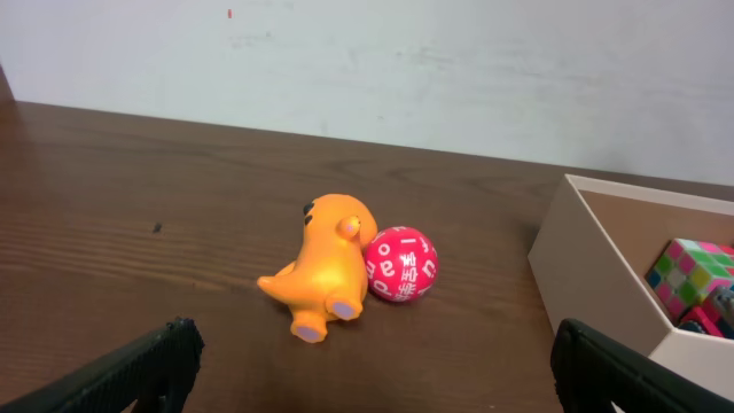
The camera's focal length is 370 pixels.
Report the 3D vector pointing from the gripper's fingertips to the orange dinosaur. Axes: x right, y down, z forward. Units: inches. (-1.3, 0.7, 6.2)
hey, could you tell me where the red numbered ball is compared to the gripper's fingertips? i'd like x, y, z in inches, with the camera's axes being x right, y down, z forward. (1.0, 0.2, 7.7)
